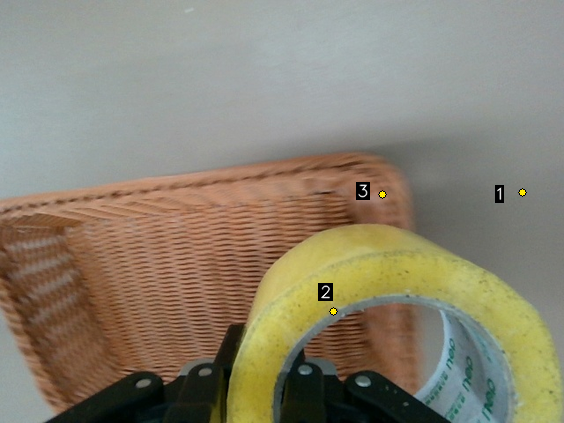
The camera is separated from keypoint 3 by 0.217 m.
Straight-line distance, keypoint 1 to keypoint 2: 0.231 m.
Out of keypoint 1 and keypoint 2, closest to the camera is keypoint 2.
